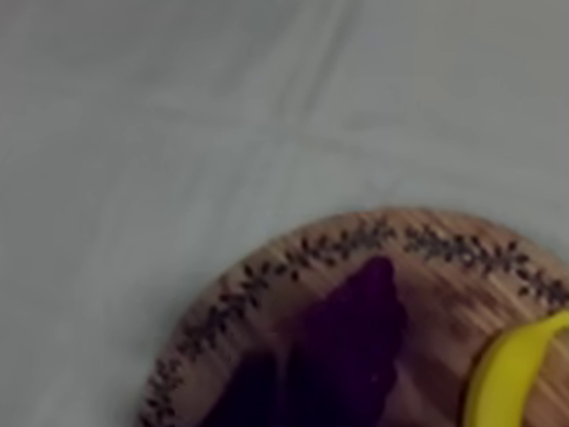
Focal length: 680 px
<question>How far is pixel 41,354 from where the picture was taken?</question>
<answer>0.431 m</answer>
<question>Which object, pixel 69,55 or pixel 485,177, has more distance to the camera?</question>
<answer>pixel 69,55</answer>
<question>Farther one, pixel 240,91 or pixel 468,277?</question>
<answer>pixel 240,91</answer>
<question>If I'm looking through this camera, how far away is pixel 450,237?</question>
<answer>0.402 m</answer>
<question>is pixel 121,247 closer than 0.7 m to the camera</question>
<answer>yes</answer>
